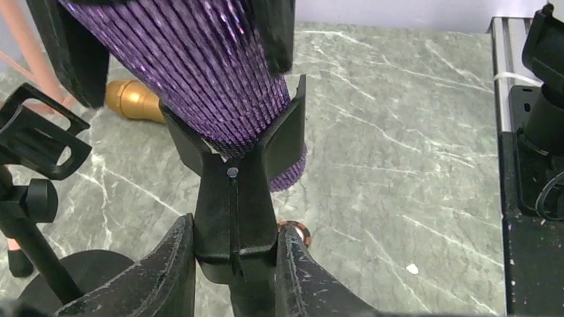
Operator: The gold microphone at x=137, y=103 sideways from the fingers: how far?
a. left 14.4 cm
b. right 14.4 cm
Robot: a. left 14.4 cm
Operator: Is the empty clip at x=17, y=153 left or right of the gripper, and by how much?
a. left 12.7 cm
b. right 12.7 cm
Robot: a. left 12.7 cm
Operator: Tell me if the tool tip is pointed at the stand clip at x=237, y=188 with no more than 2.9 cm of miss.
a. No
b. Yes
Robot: b. Yes
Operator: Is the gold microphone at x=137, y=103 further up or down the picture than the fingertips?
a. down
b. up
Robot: b. up
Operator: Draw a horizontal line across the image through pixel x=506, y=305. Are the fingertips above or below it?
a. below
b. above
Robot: b. above
